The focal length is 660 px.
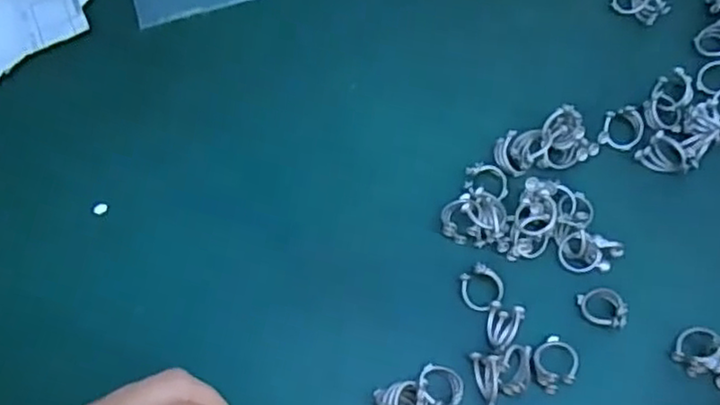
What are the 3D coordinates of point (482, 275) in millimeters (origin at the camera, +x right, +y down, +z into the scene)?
(62, 37, 331)

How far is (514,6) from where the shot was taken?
39.9cm

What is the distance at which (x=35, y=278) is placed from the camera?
1.122ft

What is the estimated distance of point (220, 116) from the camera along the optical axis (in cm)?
36.8

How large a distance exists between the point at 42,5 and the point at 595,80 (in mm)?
325

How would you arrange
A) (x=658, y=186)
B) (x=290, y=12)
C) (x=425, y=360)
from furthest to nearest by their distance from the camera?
(x=290, y=12), (x=658, y=186), (x=425, y=360)

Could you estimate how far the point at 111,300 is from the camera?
0.337 metres

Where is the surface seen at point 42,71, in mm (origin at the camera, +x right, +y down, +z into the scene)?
(-182, -75, 383)

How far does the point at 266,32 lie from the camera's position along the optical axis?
38.4 cm

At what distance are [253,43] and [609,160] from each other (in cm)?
21.0

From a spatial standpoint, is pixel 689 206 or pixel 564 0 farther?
pixel 564 0

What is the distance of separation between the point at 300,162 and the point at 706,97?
0.229 metres

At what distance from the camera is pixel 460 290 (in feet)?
1.088

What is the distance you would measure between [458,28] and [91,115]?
0.708 feet

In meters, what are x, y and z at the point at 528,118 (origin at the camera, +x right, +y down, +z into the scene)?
(0.095, -0.047, 0.371)

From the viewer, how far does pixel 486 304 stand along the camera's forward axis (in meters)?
0.329

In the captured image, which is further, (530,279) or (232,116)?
(232,116)

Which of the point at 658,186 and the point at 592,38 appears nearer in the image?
the point at 658,186

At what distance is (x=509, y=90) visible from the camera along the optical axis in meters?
0.380

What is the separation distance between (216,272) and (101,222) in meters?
0.070

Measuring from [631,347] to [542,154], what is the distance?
107mm

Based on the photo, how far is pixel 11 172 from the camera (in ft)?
1.184

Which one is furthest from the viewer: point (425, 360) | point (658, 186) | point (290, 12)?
point (290, 12)
